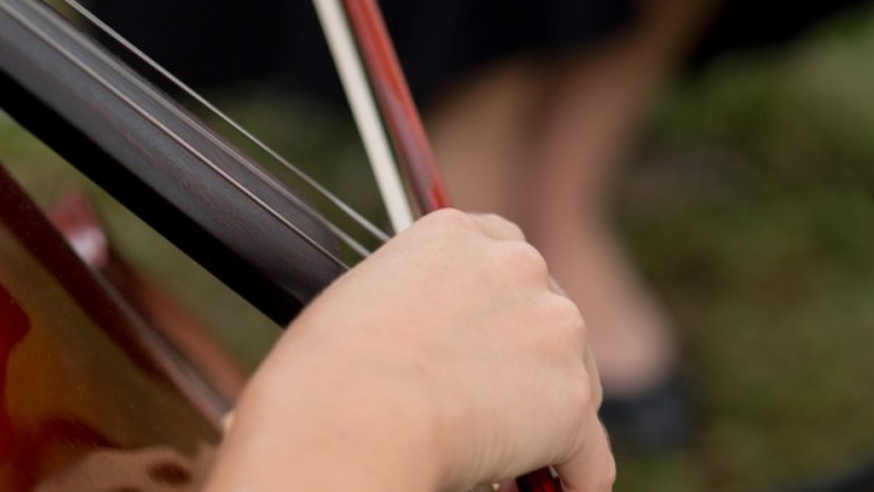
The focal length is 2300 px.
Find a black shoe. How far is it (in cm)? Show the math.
Location: (650, 417)
Edge pixels: (604, 427), (689, 403)
Size in pixels = √((689 - 604)² + (427 - 403)²) = 88 px
Physical size ≈ 8.0 cm
Distance = focal length · physical size / size in pixels = 2300 · 8.0 / 88 = 209.1 cm
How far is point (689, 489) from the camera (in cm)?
202.6
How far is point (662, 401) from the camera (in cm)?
205.5
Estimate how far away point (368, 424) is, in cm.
82.4
